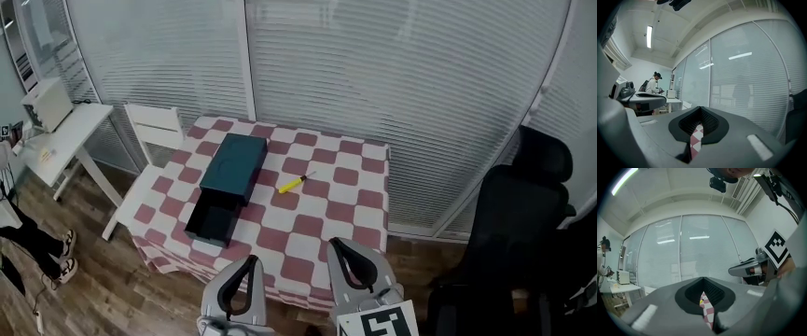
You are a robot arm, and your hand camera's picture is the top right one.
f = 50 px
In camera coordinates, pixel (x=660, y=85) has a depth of 242.7cm.
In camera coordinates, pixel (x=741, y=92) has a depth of 46.9cm.
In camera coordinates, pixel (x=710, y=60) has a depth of 86.1cm.
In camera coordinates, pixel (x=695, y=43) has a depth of 138.9cm.
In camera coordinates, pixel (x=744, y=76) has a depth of 46.8cm.
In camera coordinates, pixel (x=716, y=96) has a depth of 67.6cm.
